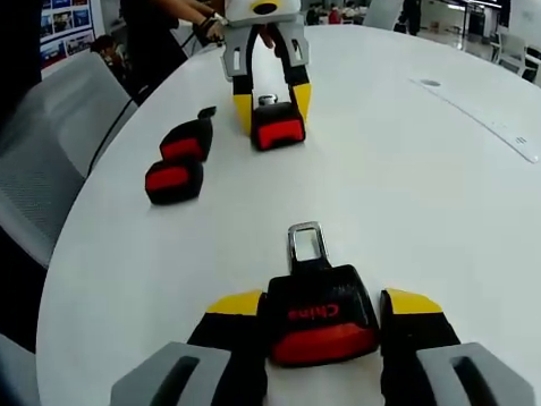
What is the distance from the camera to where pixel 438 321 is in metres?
0.065

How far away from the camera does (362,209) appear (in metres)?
0.166

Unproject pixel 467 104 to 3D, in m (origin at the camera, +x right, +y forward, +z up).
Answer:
(0.311, 0.265, 0.158)

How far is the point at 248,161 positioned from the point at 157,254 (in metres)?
0.124

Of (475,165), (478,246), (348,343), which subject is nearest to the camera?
(348,343)

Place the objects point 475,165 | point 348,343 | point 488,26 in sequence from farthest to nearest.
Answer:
point 488,26
point 475,165
point 348,343

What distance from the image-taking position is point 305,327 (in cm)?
9.1

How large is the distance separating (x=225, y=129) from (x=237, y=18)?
14.3 centimetres

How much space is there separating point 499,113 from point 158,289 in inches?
19.82

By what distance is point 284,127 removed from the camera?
0.739 feet

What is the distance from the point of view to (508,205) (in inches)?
5.08

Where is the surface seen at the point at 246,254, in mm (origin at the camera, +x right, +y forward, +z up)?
(-17, 158, -34)

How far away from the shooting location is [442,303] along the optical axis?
0.103 metres

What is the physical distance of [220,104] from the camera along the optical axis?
0.371 m

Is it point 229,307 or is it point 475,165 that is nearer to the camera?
point 229,307

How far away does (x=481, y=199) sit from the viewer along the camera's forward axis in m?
0.143

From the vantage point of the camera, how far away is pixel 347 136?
23.7cm

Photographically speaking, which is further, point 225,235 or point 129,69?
point 129,69

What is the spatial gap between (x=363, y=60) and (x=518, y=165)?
1.483 ft

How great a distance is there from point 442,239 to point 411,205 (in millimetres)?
38

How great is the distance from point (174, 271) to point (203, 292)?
0.031 meters

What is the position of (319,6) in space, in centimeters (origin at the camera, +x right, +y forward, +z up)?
(98.2, 447.3, 496.2)

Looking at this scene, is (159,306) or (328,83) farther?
(328,83)
